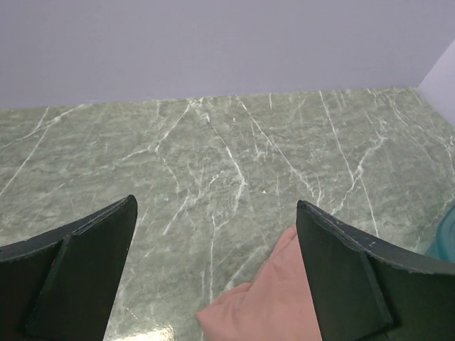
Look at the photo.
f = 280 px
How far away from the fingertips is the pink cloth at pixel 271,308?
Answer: 26.8 centimetres
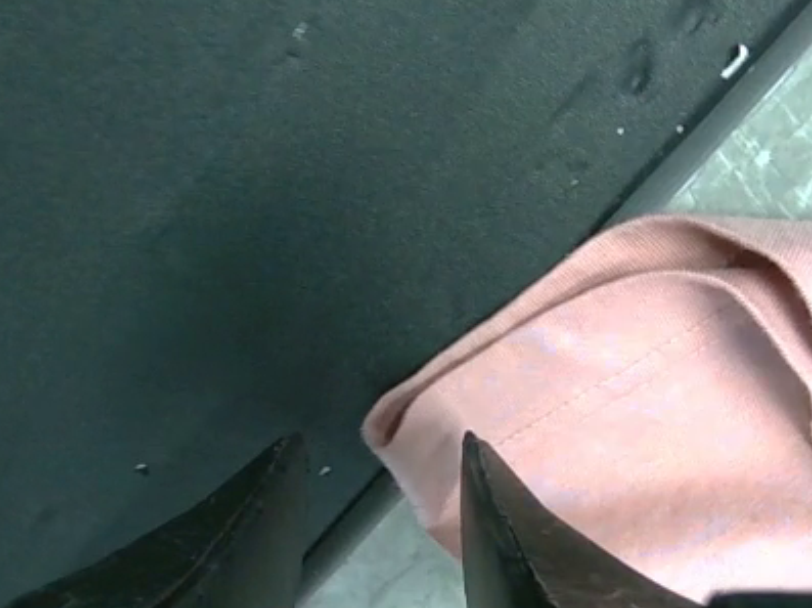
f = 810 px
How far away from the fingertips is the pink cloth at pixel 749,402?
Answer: 7.5 centimetres
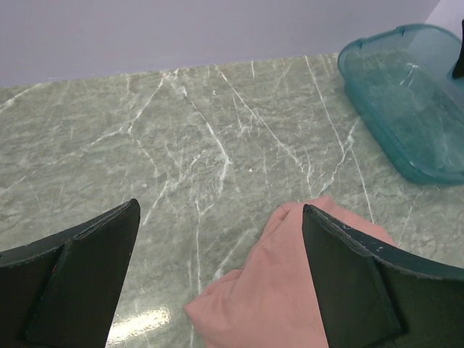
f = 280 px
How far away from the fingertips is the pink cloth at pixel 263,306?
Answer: 23.7 centimetres
